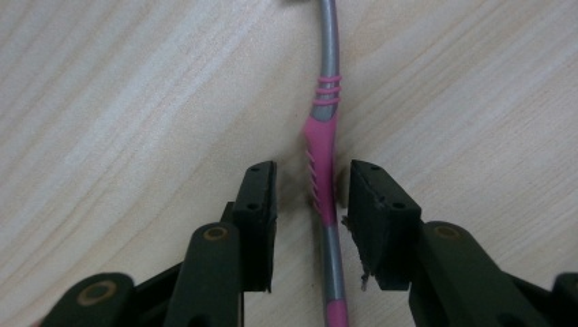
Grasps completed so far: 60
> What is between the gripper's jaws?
It is a toothbrush handle.
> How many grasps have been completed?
60 grasps
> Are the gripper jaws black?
Yes, they are black
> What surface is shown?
A light wood-grain surface
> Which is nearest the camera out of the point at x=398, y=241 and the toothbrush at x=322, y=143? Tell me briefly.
The point at x=398, y=241 is nearer the lens.
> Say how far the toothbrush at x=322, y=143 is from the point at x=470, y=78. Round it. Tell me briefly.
They're about 6 cm apart.
